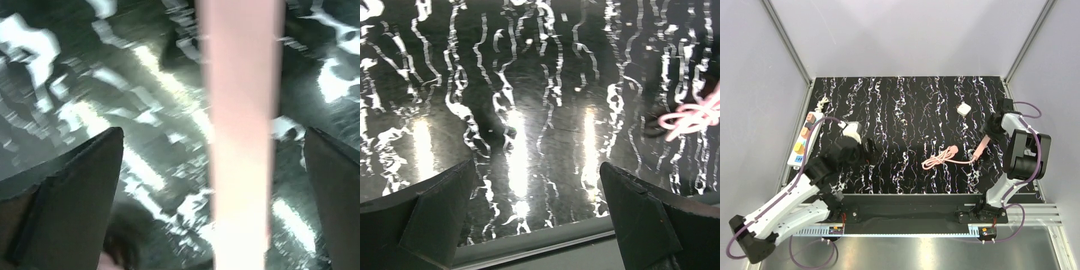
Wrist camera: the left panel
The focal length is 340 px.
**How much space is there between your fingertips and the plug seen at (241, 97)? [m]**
Something like 0.026 m.

